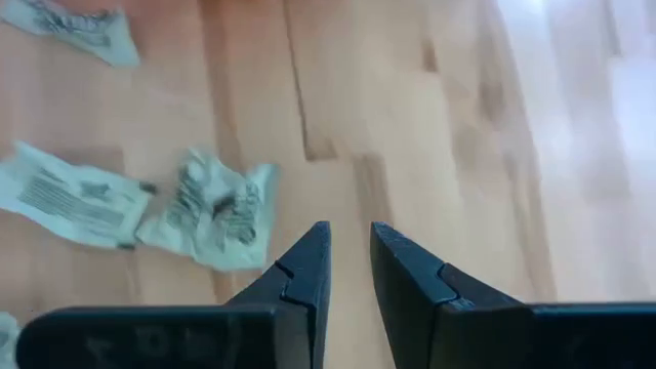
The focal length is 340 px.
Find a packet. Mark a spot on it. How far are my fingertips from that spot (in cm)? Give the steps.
Where the fingertips would meet: at (359, 240), depth ≈ 10.9 cm
Packet: at (85, 203), depth ≈ 14.8 cm
Forward = object depth − fingertip depth = 14.8 − 10.9 = 3.9 cm
Right of the fingertips ≈ -11.8 cm
Down from the fingertips ≈ -0.9 cm
Distance = √(forward² + right² + down²) = √(3.9² + (-11.8)² + (-0.9)²) = 12.5 cm
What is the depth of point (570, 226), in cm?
21.2
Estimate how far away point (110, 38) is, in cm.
15.2
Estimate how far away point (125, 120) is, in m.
0.160
